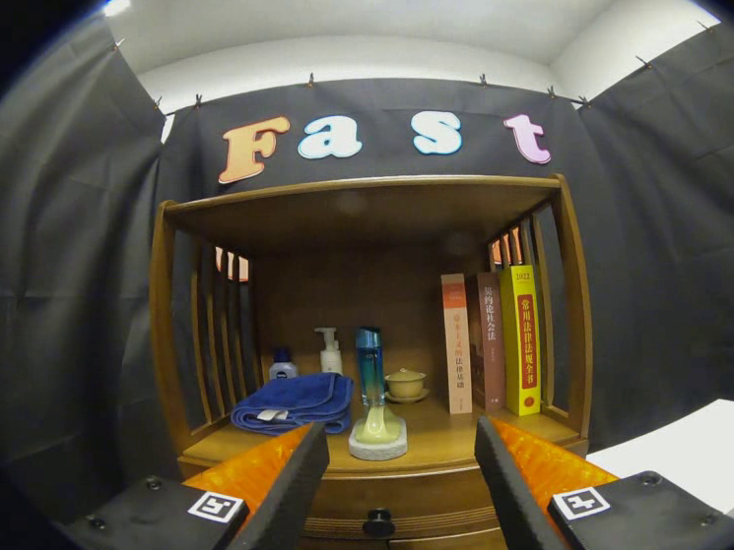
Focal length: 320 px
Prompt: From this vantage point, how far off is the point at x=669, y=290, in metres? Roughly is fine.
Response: approx. 0.81 metres

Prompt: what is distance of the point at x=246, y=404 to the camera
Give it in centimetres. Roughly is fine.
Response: approx. 48 centimetres

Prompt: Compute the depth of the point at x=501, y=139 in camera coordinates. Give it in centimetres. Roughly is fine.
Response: approx. 119 centimetres

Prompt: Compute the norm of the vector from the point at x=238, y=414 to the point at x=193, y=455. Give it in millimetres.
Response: approx. 124 millimetres

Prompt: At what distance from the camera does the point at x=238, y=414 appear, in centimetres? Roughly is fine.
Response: approx. 46 centimetres

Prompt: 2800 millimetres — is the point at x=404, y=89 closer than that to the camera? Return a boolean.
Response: true

